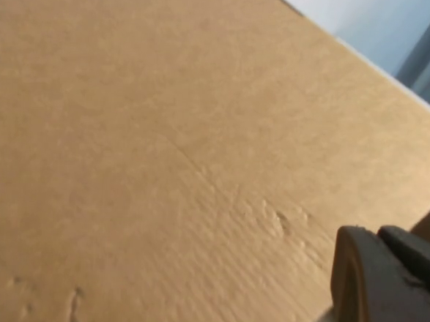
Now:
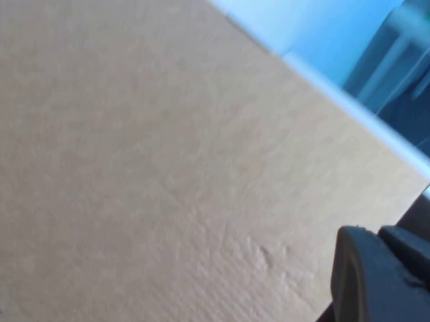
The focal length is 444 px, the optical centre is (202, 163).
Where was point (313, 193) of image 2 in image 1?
[344, 161]
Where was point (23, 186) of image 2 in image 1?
[20, 134]
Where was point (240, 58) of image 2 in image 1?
[271, 21]
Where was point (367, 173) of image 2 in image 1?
[410, 144]
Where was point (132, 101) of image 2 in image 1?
[146, 57]
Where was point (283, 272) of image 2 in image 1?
[302, 241]
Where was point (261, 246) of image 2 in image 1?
[278, 212]
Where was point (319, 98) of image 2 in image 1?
[357, 64]
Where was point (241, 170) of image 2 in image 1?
[261, 133]
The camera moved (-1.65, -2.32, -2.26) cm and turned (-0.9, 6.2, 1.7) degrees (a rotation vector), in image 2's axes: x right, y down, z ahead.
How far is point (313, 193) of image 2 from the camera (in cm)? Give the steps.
Same point in image 1: (344, 161)
Lens distortion: small
Without the rotation = (344, 161) rotated by (0.9, -6.2, -1.7) degrees = (292, 151)
Shift in y = 151 - 193 = -42 px
Pixels from centre = 151 - 163 = -12 px
Depth = (focal length × move down - pixels from centre × move ahead) / shift = (444 × (-2.32) - (-12) × (-2.26)) / (-42) = (-1030.08 - 27.12) / (-42) = -1057.2 / (-42) = 25.2 cm
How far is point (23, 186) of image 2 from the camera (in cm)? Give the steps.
Same point in image 1: (20, 134)
Lens distortion: small
Without the rotation = (20, 134) rotated by (0.9, -6.2, -1.7) degrees = (-40, 132)
Shift in x = -40 - 23 = -63 px
Pixels from centre = -40 - 202 = -242 px
Depth = (focal length × move right - pixels from centre × move ahead) / shift = (444 × (-1.65) - (-242) × (-2.26)) / (-63) = (-732.6 - 546.92) / (-63) = -1279.52 / (-63) = 20.3 cm
